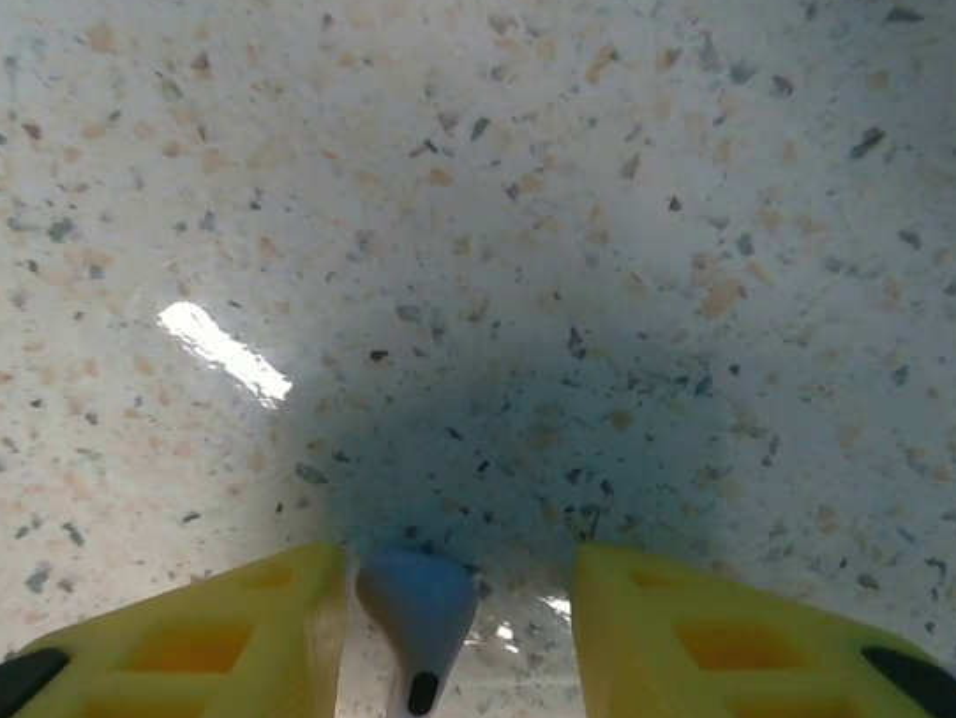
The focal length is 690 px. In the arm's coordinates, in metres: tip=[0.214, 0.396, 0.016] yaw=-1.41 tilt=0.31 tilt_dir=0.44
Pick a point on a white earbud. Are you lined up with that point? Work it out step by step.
White earbud: at (418, 597)
Going straight down, the gripper lands at: (457, 577)
Gap right in the picture ≈ -0.005 m
Gap up in the picture ≈ -0.001 m
Picture right, in the arm's axes = (cos(yaw), sin(yaw)) = (cos(-1.41), sin(-1.41)) = (0.160, -0.987)
Picture up, in the arm's axes = (-sin(yaw), cos(yaw)) = (0.987, 0.160)
Move = gap right × picture right + gap up × picture up = -0.005 × (0.160, -0.987) + (-0.001) × (0.987, 0.160) = (-0.002, 0.005) m
Goal = tip + move = (0.214, 0.396) + (-0.002, 0.005) = (0.212, 0.401) m
Distance to move = √((-0.002)² + 0.005²) = 0.005 m
Lined up (within 0.02 m)? 0.005 < 0.02, so yes
